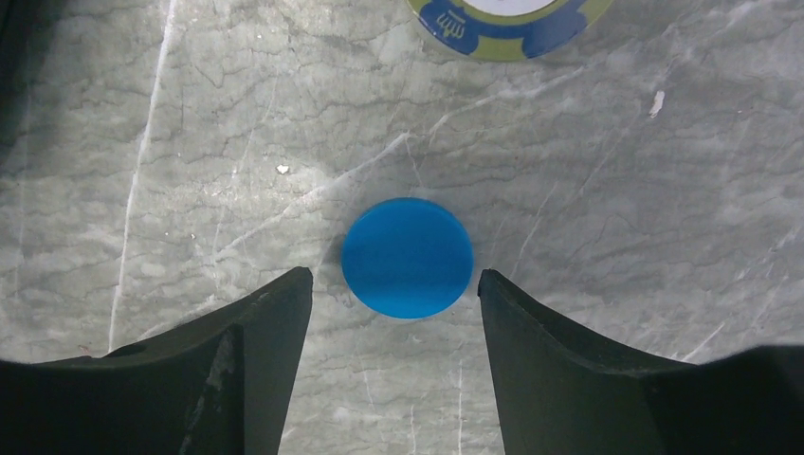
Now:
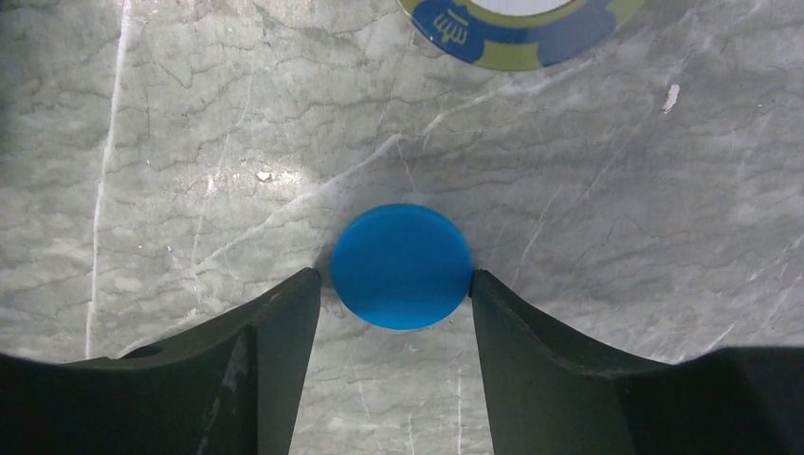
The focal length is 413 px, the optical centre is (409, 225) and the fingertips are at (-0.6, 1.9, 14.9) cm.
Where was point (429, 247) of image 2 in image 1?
[434, 239]
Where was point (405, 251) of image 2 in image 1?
[411, 242]
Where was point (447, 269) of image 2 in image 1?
[450, 261]
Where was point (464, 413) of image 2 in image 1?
[464, 406]
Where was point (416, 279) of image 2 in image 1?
[421, 268]
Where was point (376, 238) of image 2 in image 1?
[384, 228]
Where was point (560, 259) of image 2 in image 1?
[557, 254]
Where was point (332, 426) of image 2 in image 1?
[337, 415]
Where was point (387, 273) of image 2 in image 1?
[394, 262]
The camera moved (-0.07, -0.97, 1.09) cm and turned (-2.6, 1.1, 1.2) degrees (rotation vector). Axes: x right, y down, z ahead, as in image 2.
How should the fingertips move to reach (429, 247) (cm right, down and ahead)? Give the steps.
In image 1: (434, 239)
Lens distortion: small
Corrected for the turn = (434, 239) rotated by (2.6, -1.1, -1.2) degrees = (426, 220)
Parallax in y = 220 - 247 = -27 px
Pixels from centre = 220 - 225 = -5 px
Depth = (focal length * move down - pixels from centre * move ahead) / parallax = (413 * (-0.97) - (-5) * 1.09) / (-27) = (-400.61 - (-5.45)) / (-27) = -395.16 / (-27) = 14.6 cm
Right of the camera = (x - centre x) * depth / focal length = (429 - 409) * 14.6 / 413 = 0.7 cm
Down from the camera = (y - centre y) * depth / focal length = (247 - 225) * 14.6 / 413 = 0.8 cm
Offset = (right, down, depth) - fingertips = (0.7, 0.8, 14.6) - (-0.6, 1.9, 14.9) = (1.3, -1.1, -0.3) cm
Between the fingers? maybe
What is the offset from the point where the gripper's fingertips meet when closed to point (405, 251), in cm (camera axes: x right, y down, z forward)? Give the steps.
In image 1: (411, 242)
Lens distortion: small
Corrected for the turn = (411, 242) rotated by (2.6, -1.1, -1.2) degrees = (403, 223)
Parallax in y = 223 - 251 = -28 px
Pixels from centre = 223 - 225 = -2 px
Depth = (focal length * move down - pixels from centre * move ahead) / parallax = (413 * (-0.97) - (-2) * 1.09) / (-28) = (-400.61 - (-2.18)) / (-28) = -398.43 / (-28) = 14.2 cm
Right of the camera = (x - centre x) * depth / focal length = (405 - 409) * 14.2 / 413 = -0.1 cm
Down from the camera = (y - centre y) * depth / focal length = (251 - 225) * 14.2 / 413 = 0.9 cm
Offset = (right, down, depth) - fingertips = (-0.1, 0.9, 14.2) - (-0.6, 1.9, 14.9) = (0.5, -1.0, -0.7) cm
Between the fingers? maybe
